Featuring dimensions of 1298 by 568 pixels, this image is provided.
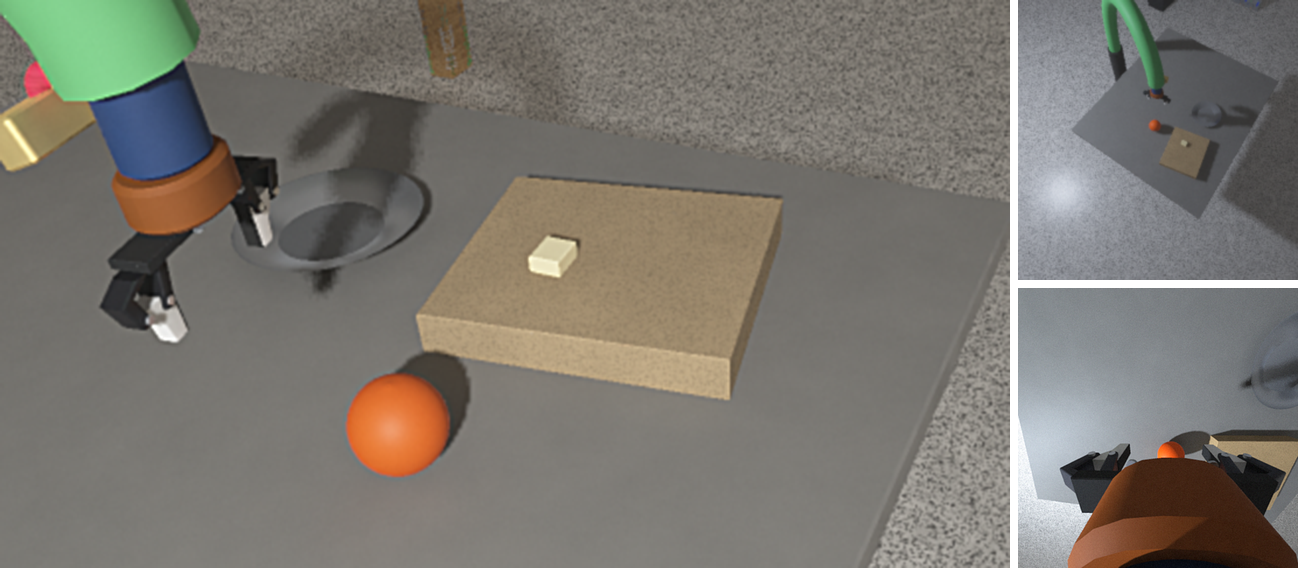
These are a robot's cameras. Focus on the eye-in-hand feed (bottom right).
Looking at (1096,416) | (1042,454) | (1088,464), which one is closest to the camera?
(1088,464)

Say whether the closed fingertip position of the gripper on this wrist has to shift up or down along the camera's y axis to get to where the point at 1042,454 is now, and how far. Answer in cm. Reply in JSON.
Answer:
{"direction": "down", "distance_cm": 4.5}

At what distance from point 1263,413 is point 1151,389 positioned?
0.242m

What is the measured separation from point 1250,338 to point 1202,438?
0.645 feet

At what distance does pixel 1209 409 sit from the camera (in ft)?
0.686

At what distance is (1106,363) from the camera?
183 mm

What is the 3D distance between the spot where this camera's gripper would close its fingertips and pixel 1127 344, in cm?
19.4

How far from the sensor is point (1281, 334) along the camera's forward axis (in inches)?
6.31

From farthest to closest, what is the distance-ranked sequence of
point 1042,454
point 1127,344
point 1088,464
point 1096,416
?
point 1042,454 > point 1096,416 > point 1127,344 > point 1088,464

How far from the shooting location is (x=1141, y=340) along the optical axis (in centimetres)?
17.2

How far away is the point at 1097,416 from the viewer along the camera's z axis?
0.702ft

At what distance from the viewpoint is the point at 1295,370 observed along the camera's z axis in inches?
7.20

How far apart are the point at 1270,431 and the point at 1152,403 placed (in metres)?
0.271

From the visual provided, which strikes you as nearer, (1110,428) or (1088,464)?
(1088,464)

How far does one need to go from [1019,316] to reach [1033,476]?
344 mm

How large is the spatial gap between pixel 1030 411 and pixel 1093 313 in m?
0.229

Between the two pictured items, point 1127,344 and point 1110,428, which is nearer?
point 1127,344

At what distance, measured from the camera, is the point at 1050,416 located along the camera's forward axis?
0.214m

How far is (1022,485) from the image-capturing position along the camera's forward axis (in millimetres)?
1455

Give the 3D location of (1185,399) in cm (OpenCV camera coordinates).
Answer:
(5.6, -5.8, 20.3)

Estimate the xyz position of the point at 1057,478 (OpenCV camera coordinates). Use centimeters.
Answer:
(-26.8, 13.4, 26.6)

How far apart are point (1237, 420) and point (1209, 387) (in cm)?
9.7

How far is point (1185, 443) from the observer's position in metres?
0.234

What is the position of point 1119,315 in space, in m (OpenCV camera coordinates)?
(-0.062, -0.182, 0.162)

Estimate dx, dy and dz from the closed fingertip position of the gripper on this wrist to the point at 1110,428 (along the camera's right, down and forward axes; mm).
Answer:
(-113, -19, 128)

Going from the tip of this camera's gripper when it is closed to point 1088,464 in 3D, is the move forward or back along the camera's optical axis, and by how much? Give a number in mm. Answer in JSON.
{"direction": "back", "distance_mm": 27}

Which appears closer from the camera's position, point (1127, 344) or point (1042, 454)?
point (1127, 344)
